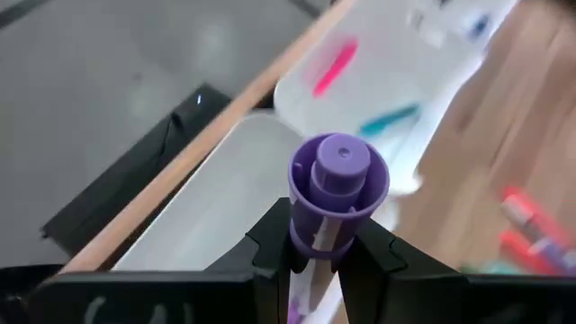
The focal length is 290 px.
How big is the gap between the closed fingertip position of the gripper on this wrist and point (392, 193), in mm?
123

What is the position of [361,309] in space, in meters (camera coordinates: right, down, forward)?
(0.018, 0.036, 0.072)

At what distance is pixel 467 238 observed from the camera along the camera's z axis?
30.0cm

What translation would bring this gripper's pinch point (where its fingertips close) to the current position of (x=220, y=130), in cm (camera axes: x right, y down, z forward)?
(-7.2, -5.1, 15.4)

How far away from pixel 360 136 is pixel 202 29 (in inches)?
51.48

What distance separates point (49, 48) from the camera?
1204 mm

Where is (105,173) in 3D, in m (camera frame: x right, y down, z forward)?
(-0.366, 0.017, 0.576)

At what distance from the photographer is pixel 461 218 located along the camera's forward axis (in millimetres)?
306

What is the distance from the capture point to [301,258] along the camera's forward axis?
0.080 m

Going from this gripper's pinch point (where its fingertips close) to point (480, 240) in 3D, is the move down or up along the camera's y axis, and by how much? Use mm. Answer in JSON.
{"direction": "down", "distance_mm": 60}

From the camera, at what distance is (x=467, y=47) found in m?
0.293

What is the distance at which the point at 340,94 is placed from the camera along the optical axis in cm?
32.5

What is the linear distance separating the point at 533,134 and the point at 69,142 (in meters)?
1.358

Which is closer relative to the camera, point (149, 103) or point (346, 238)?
point (346, 238)

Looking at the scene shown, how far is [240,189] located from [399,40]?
9.56 inches

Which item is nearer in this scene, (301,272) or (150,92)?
(301,272)

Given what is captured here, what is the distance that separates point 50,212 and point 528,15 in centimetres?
138.3

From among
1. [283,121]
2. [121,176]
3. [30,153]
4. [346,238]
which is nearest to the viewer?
[346,238]

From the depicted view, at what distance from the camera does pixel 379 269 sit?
0.202ft

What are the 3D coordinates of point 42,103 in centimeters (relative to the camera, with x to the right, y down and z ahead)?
(-96.5, -24.2, 112.6)

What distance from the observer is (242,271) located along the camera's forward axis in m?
0.058

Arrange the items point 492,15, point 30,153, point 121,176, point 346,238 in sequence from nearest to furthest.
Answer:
point 346,238
point 492,15
point 121,176
point 30,153

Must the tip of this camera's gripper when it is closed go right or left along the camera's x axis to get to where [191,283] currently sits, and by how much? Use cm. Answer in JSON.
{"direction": "left", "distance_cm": 2.2}

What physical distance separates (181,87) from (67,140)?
47.2 cm

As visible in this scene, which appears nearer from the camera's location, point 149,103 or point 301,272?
point 301,272

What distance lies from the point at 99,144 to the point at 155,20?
2.096 feet

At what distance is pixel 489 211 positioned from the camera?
1.031ft
